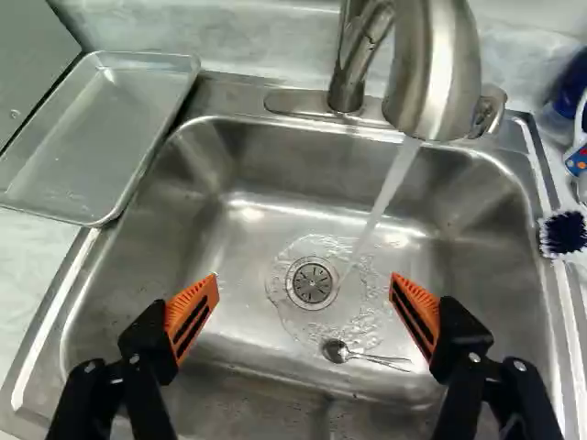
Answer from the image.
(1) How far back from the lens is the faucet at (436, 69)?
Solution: 107 mm
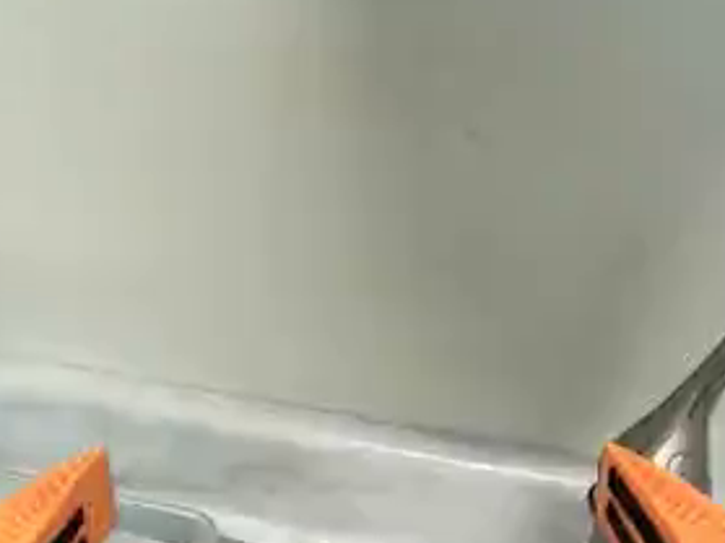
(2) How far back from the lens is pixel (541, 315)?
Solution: 362 mm
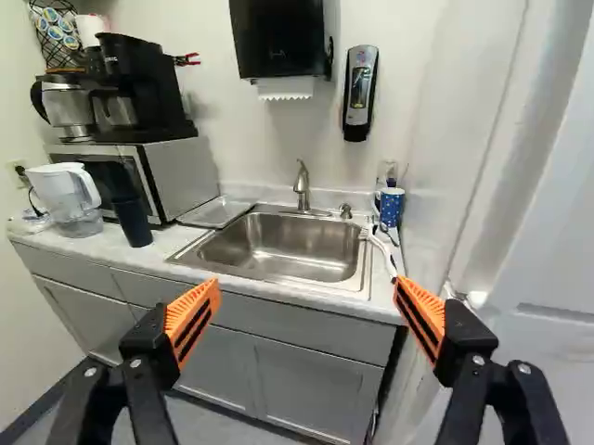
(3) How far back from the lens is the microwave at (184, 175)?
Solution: 891 mm
